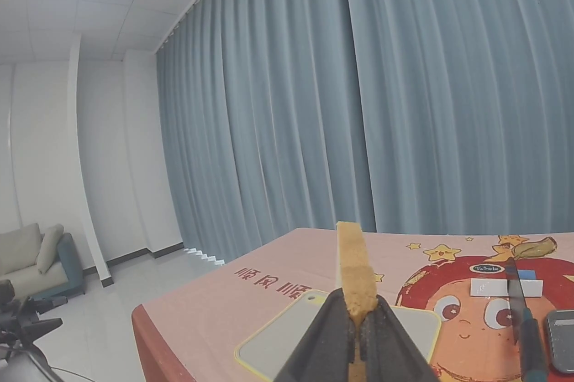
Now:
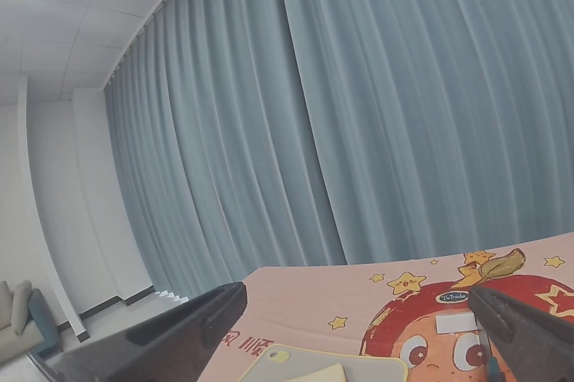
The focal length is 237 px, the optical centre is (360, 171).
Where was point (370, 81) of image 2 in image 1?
[423, 67]
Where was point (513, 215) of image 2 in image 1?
[547, 216]
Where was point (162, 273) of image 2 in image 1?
[194, 231]
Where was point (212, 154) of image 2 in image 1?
[260, 122]
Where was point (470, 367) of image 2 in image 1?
[499, 326]
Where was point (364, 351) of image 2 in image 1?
[399, 303]
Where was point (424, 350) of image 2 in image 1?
[457, 307]
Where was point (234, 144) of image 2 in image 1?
[283, 115]
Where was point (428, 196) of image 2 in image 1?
[466, 184]
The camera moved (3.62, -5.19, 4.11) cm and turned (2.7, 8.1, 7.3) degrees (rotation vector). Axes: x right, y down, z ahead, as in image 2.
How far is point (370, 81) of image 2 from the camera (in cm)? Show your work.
Match in image 1: (423, 67)
Lens distortion: too large to triangulate
Depth by eye ~ 105.2 cm
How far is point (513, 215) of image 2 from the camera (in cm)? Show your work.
Match in image 1: (547, 216)
Lens distortion: too large to triangulate
Depth by eye ~ 90.8 cm
